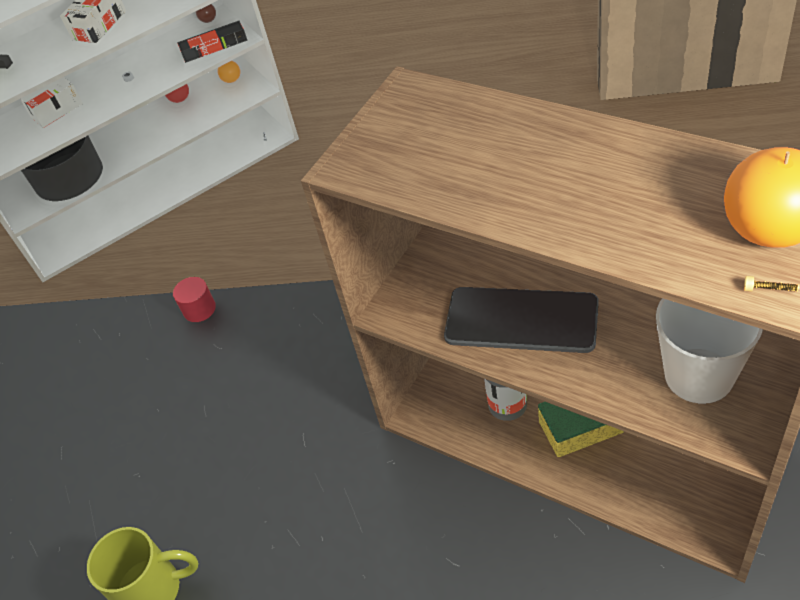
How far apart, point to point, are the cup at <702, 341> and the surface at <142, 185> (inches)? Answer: 84.3 in
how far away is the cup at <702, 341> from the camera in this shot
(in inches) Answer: 35.3 in
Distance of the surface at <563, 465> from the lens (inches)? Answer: 42.8 in
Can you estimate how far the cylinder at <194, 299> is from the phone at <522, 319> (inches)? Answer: 21.4 in
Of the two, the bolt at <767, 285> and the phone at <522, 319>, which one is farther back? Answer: The phone
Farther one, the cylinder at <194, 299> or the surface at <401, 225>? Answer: The cylinder at <194, 299>
